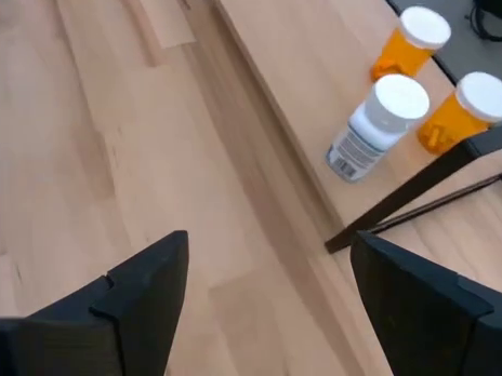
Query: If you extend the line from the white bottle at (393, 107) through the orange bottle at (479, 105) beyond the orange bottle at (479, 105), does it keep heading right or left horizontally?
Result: right
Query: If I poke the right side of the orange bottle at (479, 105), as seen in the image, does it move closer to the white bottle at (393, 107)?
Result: yes
